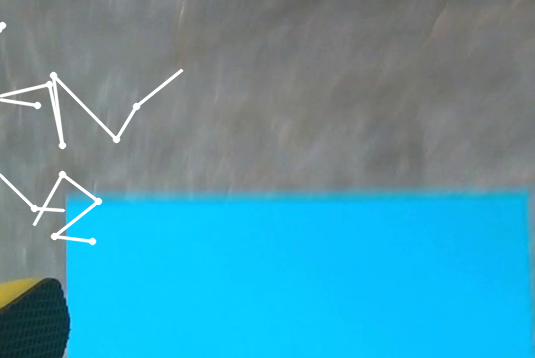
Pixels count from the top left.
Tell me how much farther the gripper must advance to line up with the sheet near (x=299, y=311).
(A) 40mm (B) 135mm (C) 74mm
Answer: (C)
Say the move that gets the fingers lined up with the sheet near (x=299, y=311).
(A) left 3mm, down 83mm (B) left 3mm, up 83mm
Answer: (A)
